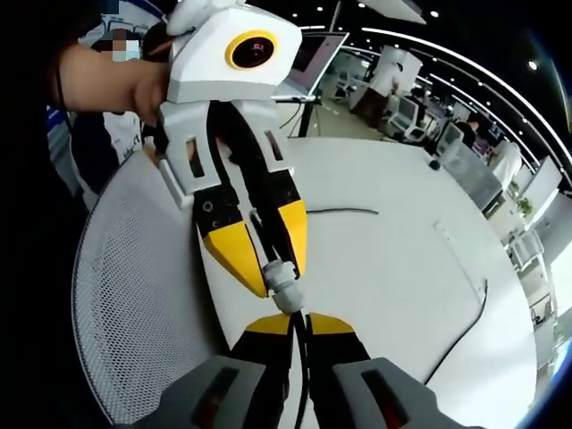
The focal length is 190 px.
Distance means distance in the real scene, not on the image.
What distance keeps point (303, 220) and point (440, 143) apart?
2754mm

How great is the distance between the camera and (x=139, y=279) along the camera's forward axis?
166mm

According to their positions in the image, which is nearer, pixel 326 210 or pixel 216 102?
pixel 216 102

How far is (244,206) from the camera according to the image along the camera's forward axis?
362 millimetres

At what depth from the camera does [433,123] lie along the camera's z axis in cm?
231.0

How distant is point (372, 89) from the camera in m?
2.576

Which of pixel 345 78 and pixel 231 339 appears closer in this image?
pixel 231 339

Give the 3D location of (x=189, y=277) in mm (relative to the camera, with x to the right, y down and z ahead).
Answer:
(-162, 87, 255)

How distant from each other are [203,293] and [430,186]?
0.797 meters

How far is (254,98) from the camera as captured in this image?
0.114m

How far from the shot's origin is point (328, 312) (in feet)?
0.855

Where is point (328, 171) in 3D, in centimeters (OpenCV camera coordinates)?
(9.4, -13.5, 48.8)

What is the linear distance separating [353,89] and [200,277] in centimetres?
437.3

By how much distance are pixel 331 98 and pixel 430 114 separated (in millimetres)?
2303

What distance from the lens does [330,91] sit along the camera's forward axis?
367.6 cm

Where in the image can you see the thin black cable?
(303,354)

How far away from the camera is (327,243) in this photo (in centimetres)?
34.1

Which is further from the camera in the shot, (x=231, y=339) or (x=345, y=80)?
(x=345, y=80)
